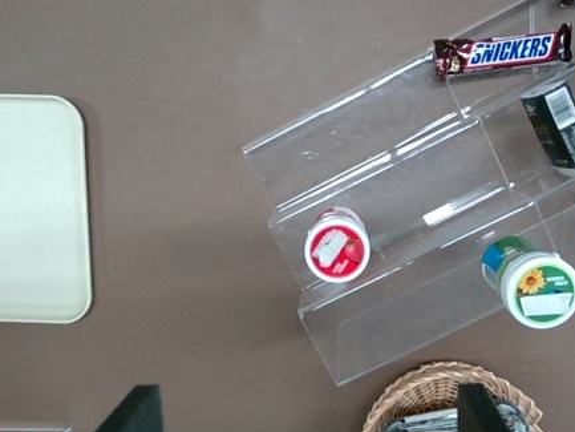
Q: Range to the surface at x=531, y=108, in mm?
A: 439 mm
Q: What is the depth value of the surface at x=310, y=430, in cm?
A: 62.8 cm
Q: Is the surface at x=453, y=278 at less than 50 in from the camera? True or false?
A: true
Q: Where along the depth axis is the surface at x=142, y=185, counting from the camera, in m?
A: 0.600 m
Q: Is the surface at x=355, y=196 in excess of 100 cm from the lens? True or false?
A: false
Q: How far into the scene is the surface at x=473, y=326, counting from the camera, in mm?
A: 584 mm
